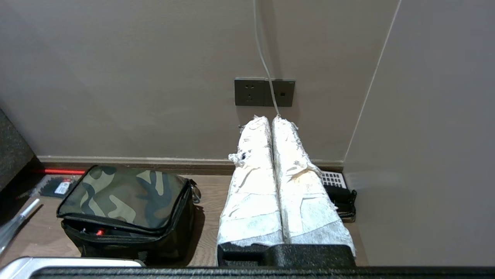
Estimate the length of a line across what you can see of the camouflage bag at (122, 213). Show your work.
True size ≈ 36.8 cm
Endpoints: (58, 207), (194, 221)
Size in the image = √((194 − 58)² + (221 − 207)²) = 137 px
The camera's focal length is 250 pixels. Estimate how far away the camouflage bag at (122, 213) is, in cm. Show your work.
Depth = focal length × true size / size in the image = 250 × 36.8 / 137 = 67.2 cm
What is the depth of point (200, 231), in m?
0.818
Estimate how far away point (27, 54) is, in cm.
70.3
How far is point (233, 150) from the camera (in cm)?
93.0
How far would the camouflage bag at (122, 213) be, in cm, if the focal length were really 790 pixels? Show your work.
Depth = focal length × true size / size in the image = 790 × 36.8 / 137 = 212.2 cm
